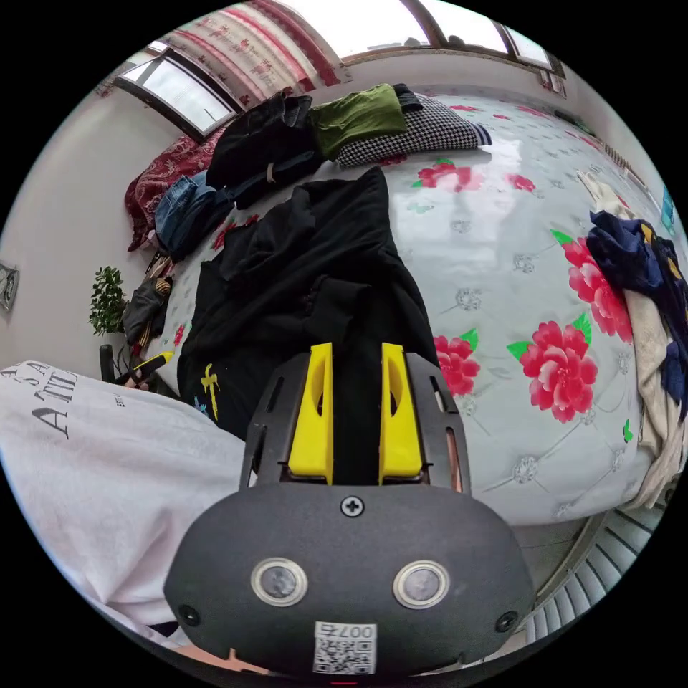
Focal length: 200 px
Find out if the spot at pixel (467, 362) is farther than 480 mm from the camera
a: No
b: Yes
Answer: a
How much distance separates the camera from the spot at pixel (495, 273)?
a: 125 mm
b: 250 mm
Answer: b
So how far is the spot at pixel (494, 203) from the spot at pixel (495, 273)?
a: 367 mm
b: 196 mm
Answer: b
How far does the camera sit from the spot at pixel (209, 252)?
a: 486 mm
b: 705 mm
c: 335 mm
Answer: b
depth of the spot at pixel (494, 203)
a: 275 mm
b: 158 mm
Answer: a
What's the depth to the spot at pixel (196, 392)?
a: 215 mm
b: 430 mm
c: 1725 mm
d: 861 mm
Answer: b
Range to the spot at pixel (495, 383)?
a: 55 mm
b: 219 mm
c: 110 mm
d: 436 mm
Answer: b
